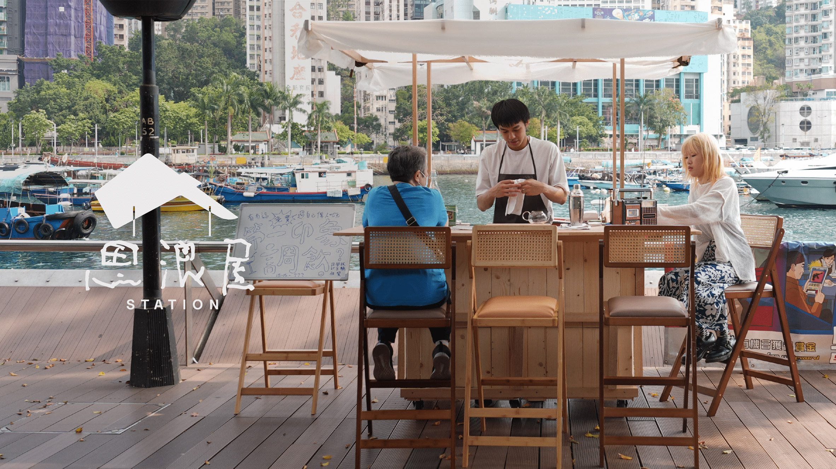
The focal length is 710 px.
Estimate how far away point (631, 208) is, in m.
3.10
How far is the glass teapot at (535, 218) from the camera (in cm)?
319.7
